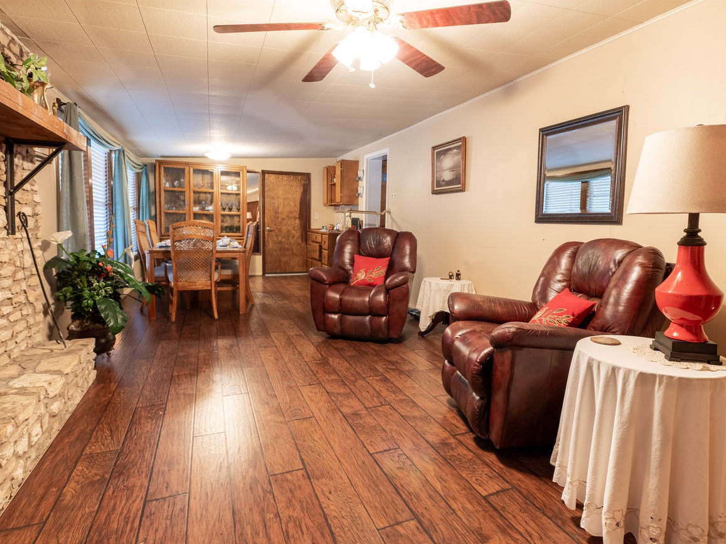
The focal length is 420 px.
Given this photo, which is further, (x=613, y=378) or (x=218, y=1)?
(x=218, y=1)

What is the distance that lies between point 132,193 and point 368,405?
6.42m

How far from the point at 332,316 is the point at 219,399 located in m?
1.40

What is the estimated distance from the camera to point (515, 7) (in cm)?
213

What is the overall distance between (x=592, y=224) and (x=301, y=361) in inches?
90.2

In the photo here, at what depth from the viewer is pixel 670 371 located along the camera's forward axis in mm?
1285

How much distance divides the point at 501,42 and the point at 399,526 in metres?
2.67

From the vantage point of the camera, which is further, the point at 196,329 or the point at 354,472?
the point at 196,329

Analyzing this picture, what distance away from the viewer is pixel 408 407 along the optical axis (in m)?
2.51

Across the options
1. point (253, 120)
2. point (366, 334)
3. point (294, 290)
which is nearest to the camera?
point (366, 334)

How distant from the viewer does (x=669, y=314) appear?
147 cm

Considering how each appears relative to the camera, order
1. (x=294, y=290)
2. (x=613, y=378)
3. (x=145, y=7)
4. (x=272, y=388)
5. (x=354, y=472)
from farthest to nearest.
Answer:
1. (x=294, y=290)
2. (x=272, y=388)
3. (x=145, y=7)
4. (x=354, y=472)
5. (x=613, y=378)

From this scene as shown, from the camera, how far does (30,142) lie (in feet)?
8.42

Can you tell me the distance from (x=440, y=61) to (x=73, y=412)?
10.3 ft

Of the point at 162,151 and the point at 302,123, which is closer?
the point at 302,123

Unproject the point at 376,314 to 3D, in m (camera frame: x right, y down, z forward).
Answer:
(0.13, 0.37, 3.73)

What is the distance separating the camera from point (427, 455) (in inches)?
78.5

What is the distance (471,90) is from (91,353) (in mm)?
3502

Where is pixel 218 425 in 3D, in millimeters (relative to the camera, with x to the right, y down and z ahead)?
(-756, 811, 2315)

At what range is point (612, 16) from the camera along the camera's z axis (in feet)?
7.25

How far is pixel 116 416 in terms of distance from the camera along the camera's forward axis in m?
2.42

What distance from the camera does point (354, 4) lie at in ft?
5.56

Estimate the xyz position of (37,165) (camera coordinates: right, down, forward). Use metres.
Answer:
(-2.11, -0.70, 2.88)
